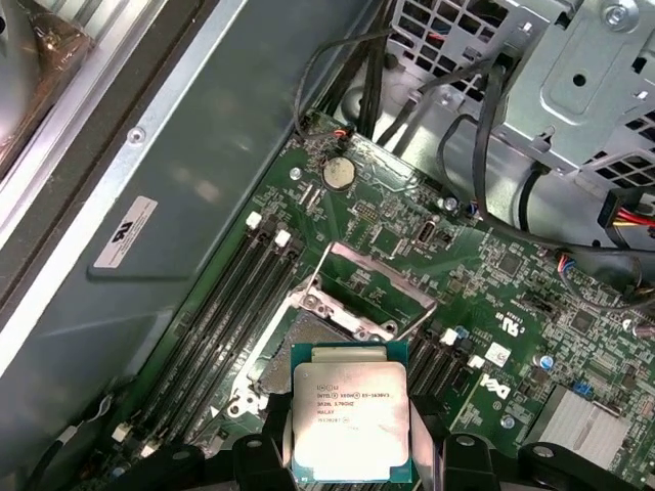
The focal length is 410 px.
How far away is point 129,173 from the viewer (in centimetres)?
11.0

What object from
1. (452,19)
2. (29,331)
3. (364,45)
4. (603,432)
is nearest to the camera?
(29,331)

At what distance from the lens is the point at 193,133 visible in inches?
5.82

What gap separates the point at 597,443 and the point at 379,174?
0.688 feet

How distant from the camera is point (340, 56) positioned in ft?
0.870

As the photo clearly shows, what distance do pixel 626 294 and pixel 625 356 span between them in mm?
40

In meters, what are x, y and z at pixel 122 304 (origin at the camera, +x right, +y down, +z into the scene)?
(-0.093, 0.024, 0.182)

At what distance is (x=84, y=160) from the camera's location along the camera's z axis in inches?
4.30

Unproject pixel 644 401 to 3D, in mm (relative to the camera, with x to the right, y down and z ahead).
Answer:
(198, 94, 250)

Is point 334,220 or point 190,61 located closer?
point 190,61

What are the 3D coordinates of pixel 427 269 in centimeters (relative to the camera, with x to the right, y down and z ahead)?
(6.3, 1.2, 25.7)

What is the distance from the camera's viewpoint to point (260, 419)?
249 mm

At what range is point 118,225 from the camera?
5.48 inches

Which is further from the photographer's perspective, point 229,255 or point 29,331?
point 229,255

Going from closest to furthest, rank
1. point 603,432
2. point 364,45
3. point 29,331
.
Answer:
point 29,331, point 603,432, point 364,45

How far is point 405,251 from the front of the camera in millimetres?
257

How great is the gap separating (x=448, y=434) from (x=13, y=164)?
32.8cm

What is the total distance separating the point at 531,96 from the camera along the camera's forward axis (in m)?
0.179

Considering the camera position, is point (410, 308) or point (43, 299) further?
point (410, 308)

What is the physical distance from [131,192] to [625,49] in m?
0.219

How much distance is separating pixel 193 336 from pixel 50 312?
12.7 centimetres

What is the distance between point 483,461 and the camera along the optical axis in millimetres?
95

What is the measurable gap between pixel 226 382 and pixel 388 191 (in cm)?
15.7
